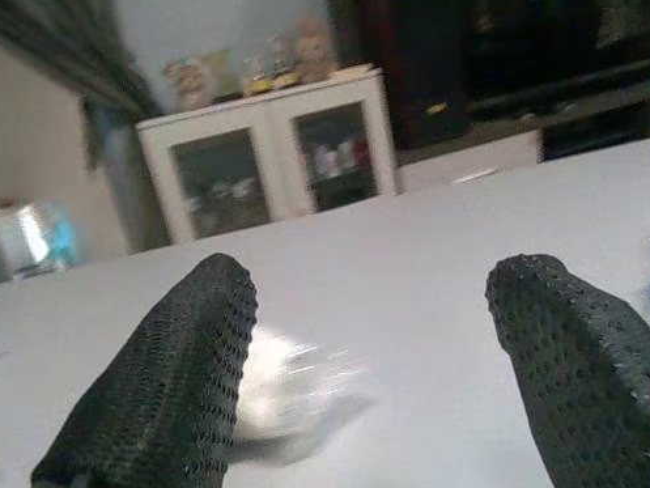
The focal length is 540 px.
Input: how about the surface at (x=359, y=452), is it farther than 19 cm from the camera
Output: Yes
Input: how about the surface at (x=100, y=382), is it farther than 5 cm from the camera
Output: Yes
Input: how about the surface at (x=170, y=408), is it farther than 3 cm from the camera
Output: Yes
